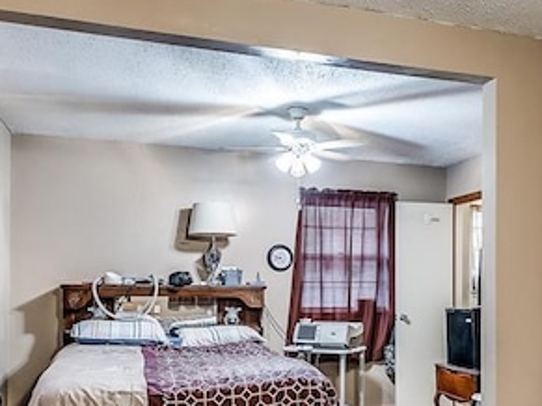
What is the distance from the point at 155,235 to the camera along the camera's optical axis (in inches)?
233

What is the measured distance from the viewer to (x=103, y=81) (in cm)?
415

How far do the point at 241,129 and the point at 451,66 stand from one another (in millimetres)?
2483

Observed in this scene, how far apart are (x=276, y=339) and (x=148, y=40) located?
3.88 m

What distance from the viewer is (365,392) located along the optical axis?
6144 millimetres

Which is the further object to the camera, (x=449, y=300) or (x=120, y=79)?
(x=449, y=300)

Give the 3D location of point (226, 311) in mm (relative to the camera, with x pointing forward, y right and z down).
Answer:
(5859, -389, 985)

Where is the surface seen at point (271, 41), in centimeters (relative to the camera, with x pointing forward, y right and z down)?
(281, 1, -65)

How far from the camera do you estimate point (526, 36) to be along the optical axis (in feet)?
10.6

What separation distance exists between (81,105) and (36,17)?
220 centimetres

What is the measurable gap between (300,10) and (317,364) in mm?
3869

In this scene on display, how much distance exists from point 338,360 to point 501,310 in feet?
10.2

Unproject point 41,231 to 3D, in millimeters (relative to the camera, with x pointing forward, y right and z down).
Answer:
(5656, -1877, 262)

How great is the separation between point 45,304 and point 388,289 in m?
3.10

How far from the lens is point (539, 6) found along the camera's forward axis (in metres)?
2.84

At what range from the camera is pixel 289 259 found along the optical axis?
6.21 meters

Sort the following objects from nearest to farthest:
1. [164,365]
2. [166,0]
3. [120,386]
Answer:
1. [166,0]
2. [120,386]
3. [164,365]

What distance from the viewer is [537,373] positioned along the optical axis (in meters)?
3.06

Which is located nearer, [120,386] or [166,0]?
[166,0]

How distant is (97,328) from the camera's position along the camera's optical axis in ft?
16.7

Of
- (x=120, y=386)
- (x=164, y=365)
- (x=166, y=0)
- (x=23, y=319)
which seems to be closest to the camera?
(x=166, y=0)

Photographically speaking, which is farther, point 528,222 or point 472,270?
point 472,270

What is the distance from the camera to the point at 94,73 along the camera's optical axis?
401cm
